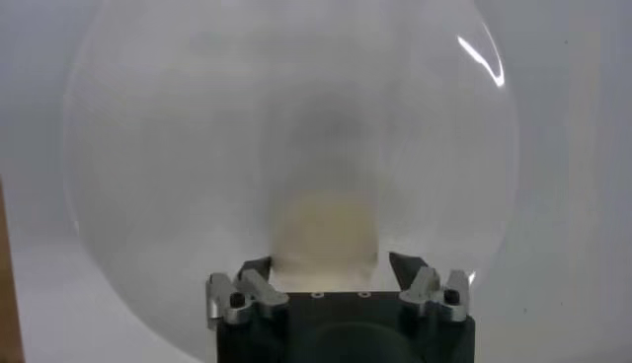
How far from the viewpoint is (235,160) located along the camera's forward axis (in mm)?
224

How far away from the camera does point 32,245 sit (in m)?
0.207

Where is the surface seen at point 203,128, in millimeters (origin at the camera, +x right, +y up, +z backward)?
(-77, 39, -217)

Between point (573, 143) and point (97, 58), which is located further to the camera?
point (573, 143)

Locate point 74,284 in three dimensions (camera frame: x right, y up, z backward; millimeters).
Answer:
(-162, -64, -214)

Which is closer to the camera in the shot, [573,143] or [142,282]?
[142,282]

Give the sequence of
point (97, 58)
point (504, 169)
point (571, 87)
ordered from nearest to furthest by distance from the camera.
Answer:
point (97, 58) → point (504, 169) → point (571, 87)

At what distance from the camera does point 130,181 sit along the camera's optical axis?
20.4 centimetres

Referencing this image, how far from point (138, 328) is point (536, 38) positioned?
39.5 centimetres

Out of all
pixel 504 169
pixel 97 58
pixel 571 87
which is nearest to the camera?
pixel 97 58

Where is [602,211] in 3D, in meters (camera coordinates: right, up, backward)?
(0.280, -0.024, -0.316)

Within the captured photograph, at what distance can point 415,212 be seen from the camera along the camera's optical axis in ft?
0.850

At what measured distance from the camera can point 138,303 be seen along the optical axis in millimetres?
206

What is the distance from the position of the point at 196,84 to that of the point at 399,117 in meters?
0.148

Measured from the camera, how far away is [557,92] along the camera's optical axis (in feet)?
0.959

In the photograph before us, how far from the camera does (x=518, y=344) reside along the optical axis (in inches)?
11.98

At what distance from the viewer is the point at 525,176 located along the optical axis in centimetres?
29.1

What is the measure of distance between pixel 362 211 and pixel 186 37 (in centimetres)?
17.0

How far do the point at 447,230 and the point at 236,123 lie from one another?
185 millimetres

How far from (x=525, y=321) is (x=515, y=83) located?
0.219 m

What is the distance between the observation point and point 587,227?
313 millimetres

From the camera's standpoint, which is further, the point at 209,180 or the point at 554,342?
the point at 554,342

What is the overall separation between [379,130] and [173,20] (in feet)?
0.515
